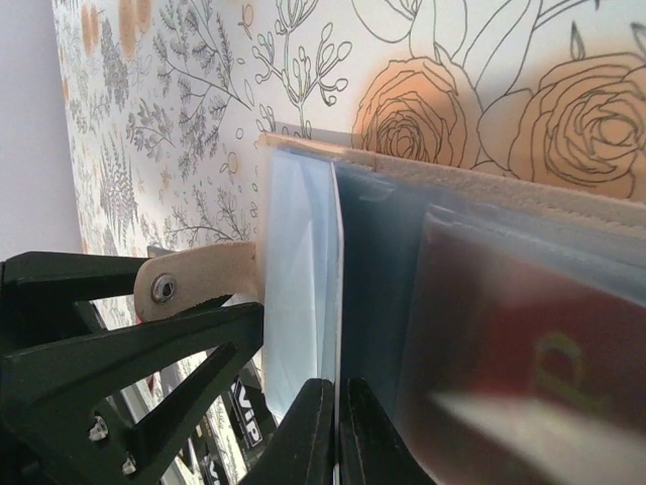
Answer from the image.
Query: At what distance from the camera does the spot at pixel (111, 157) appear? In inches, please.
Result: Looks like 14.6 in.
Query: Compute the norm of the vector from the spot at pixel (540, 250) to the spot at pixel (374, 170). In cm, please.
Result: About 4.6 cm apart.
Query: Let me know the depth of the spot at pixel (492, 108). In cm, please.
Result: The depth is 8.2 cm.
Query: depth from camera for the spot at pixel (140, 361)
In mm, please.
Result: 129 mm or so.
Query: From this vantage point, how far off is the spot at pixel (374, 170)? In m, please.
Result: 0.103 m or so.
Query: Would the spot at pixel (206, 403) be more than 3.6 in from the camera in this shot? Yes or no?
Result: Yes
